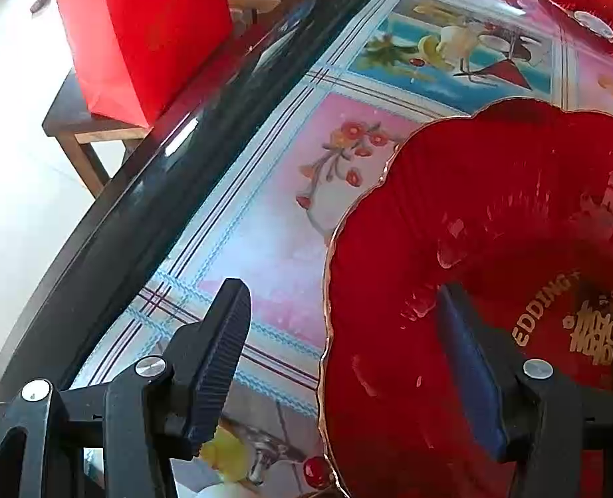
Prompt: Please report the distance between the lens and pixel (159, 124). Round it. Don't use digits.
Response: Twenty centimetres.

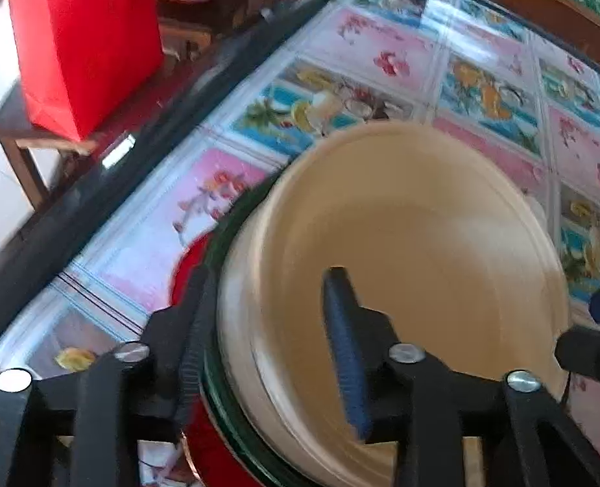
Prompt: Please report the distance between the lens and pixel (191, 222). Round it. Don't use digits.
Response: Twenty-four centimetres.

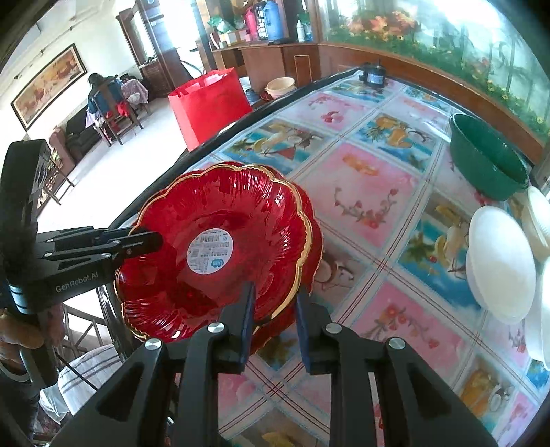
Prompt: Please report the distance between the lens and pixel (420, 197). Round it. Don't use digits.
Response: Twenty-one centimetres.

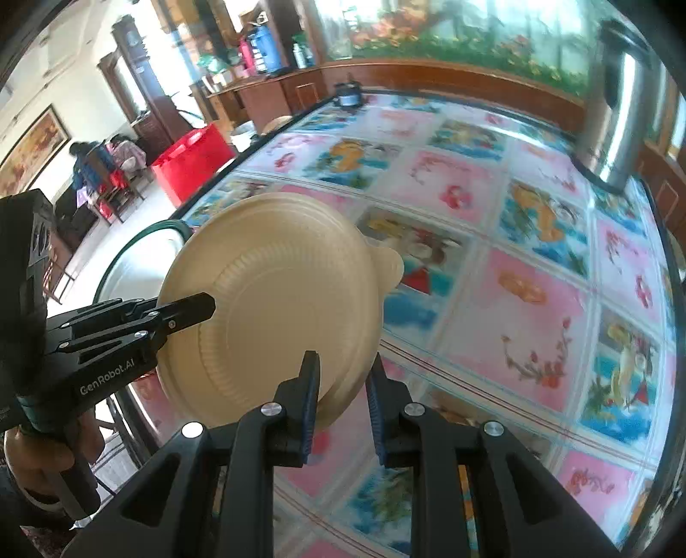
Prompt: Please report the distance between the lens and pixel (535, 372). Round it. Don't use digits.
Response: Seventeen centimetres.

